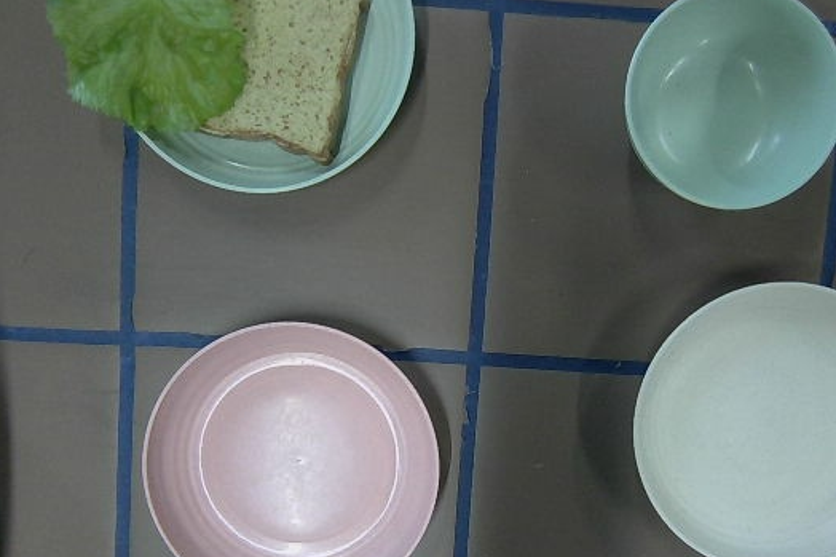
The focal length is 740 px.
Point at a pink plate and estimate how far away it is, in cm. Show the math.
Pixel: (289, 447)
Edge pixels: (142, 466), (437, 466)
Apparent size = 437 - 142 = 295 px
True size ≈ 20.4 cm
Distance = focal length · true size / apparent size = 740 · 20.4 / 295 = 51.2 cm
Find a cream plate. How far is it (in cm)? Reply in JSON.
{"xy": [779, 431], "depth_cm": 52.2}
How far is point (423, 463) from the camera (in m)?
0.521
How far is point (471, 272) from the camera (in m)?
0.516
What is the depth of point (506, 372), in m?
0.524
